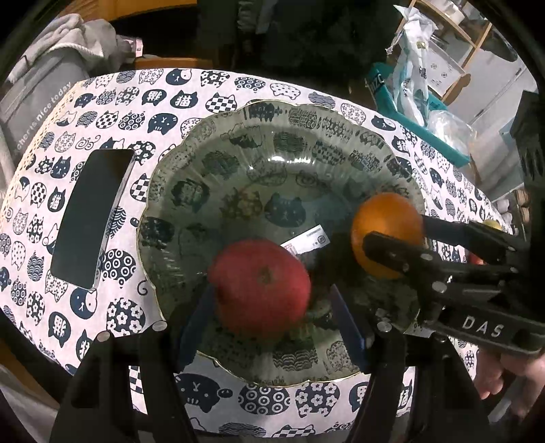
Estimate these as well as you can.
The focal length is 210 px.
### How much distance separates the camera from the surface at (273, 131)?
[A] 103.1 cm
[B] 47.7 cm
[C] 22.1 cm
[C]

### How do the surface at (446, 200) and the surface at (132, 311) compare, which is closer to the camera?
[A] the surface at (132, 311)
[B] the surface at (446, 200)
[A]

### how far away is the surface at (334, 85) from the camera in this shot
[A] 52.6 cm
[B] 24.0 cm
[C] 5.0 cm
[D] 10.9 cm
[A]

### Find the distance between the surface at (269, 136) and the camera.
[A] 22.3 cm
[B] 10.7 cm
[A]

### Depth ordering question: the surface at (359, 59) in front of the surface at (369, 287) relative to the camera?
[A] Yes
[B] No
[B]

